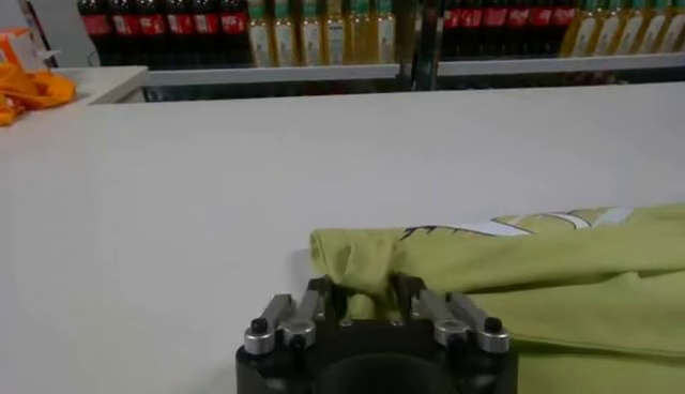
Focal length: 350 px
> How much distance separates the camera from the point at <607, 49>? Tell me briefly.
I'd say 111.2 cm.
> depth of the point at <530, 315>
Tell me briefly.
Depth: 23.7 cm.
> How far is the point at <530, 315> to the point at <193, 181>? Tell me briefly.
That's roughly 32.4 cm.
> Which one is farther, camera-wise: the point at <544, 267> or the point at <270, 149>? Tell me briefly.
The point at <270, 149>, by depth.
> Estimate the camera's range to the point at <658, 367>. Tell me briefly.
Somewhere near 21.9 cm.
